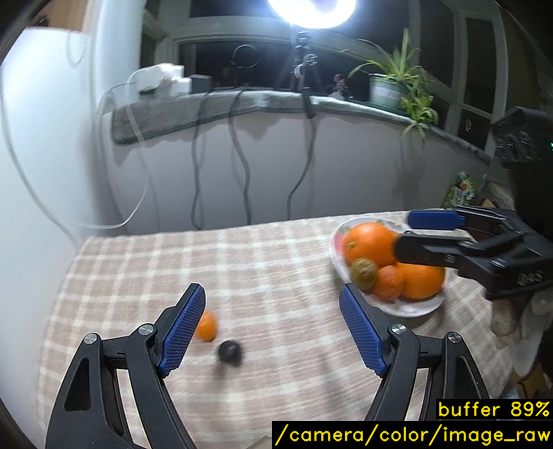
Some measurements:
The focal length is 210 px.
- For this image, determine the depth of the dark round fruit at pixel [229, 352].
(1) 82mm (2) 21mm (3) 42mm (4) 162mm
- 4
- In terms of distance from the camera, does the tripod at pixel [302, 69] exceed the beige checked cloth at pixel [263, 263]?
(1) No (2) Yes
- 2
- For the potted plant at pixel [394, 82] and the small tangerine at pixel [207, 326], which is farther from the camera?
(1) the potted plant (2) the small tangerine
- 1
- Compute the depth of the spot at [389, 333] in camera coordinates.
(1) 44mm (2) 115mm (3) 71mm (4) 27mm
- 3
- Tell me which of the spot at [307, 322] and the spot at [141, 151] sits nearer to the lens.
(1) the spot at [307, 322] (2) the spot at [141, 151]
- 1
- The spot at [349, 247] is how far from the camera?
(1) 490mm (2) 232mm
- 2
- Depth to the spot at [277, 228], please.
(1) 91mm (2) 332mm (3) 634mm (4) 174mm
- 2
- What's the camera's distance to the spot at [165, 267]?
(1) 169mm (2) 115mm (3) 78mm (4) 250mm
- 4
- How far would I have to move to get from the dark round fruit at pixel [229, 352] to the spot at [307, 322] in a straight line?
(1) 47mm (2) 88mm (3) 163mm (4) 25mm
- 2
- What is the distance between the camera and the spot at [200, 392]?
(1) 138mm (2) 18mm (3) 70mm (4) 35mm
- 1
